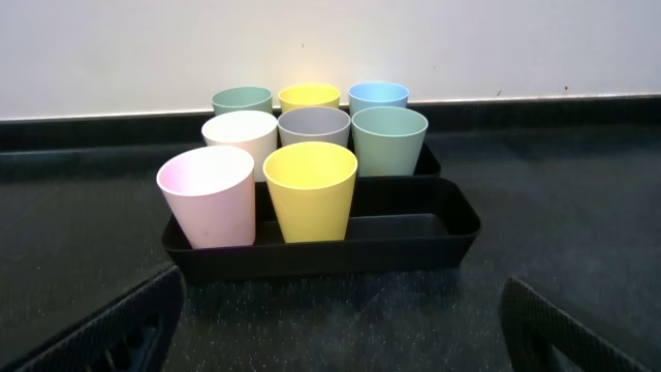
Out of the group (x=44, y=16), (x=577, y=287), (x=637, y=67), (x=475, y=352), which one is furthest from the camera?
(x=637, y=67)

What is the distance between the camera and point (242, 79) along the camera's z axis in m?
0.47

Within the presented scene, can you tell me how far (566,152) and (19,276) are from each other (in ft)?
2.17

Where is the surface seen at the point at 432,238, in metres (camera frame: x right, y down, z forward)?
(0.086, 0.041, 0.265)

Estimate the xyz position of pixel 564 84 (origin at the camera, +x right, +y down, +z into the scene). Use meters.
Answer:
(0.363, -0.155, 0.499)

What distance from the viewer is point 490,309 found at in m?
0.26

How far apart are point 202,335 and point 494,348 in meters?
0.21

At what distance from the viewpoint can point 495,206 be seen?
1.215 feet

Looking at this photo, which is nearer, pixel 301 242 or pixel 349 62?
pixel 301 242

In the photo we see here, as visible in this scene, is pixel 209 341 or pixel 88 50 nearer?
pixel 209 341

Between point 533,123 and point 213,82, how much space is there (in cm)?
48.4

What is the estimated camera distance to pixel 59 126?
0.48 metres

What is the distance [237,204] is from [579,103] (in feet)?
1.76

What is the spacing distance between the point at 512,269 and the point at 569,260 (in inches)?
2.24

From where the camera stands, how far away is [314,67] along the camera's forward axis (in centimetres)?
46.3

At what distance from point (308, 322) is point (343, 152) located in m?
0.14

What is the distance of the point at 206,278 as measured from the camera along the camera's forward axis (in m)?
0.28

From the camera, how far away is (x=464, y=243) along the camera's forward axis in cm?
26.9

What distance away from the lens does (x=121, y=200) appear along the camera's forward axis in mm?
393

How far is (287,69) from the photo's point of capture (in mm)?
463

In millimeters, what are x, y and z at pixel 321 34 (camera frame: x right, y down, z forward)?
(-2, -202, 443)

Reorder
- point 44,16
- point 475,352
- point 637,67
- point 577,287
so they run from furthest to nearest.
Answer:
point 637,67, point 44,16, point 577,287, point 475,352
